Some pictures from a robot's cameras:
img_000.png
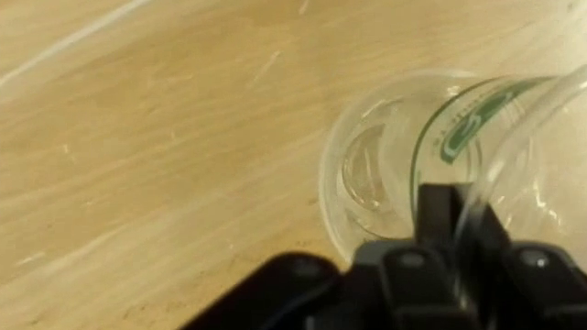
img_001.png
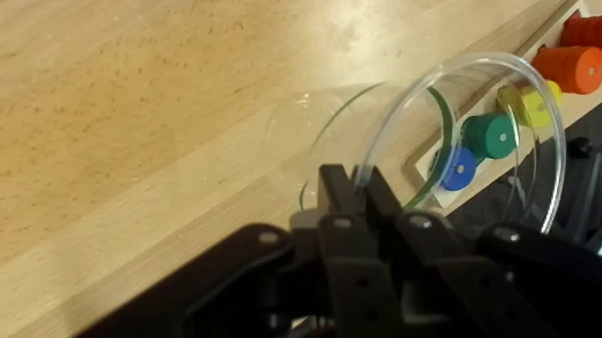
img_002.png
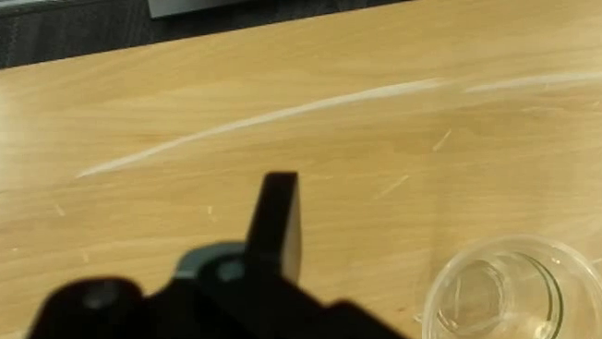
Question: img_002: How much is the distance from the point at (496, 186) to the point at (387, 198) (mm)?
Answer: 71 millimetres

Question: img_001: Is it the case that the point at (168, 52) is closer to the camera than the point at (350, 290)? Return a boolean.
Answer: False

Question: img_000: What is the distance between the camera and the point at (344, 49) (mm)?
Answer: 381 millimetres

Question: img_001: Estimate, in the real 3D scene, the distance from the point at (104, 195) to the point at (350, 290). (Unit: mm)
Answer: 255 millimetres

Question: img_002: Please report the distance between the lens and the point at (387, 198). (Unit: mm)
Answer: 430 millimetres

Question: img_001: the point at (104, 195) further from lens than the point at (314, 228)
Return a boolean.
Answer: True

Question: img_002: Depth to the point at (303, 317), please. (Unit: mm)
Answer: 94 millimetres

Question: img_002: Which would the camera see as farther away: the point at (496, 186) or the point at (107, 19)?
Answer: The point at (107, 19)

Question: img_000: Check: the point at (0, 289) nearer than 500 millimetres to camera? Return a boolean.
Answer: True

